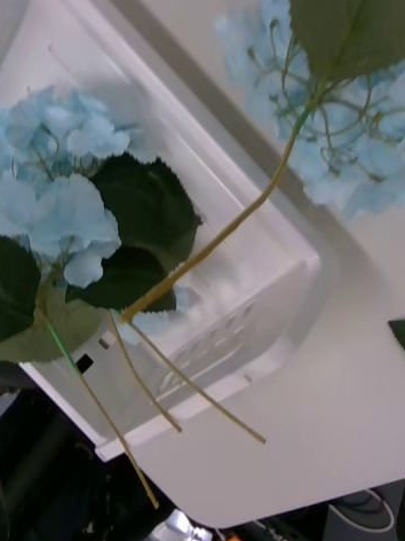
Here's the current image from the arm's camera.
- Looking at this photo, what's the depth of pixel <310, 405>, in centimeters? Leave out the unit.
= 45.9
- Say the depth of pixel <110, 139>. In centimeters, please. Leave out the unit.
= 34.6
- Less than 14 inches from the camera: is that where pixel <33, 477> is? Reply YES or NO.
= NO.
